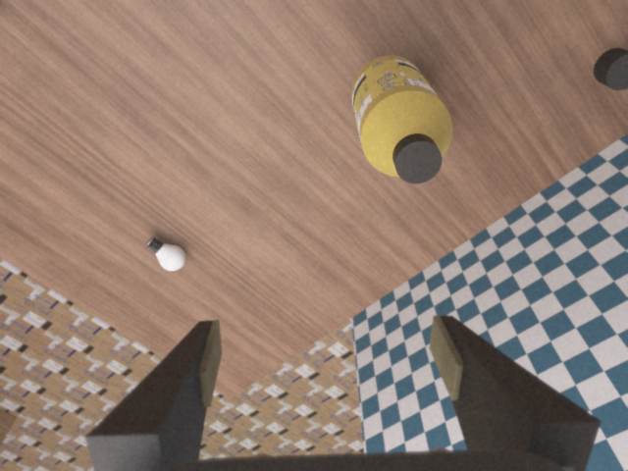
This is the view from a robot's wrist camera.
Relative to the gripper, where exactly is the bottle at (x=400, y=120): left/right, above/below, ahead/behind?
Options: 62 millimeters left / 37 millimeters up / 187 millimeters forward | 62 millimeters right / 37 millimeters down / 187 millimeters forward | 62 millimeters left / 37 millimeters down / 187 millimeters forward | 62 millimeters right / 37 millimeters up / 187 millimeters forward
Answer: 62 millimeters right / 37 millimeters up / 187 millimeters forward
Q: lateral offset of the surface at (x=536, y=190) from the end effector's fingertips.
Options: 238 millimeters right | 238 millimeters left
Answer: 238 millimeters right
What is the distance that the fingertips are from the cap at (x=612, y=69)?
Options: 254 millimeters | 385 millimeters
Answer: 385 millimeters
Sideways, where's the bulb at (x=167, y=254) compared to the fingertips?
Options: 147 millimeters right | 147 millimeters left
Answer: 147 millimeters left
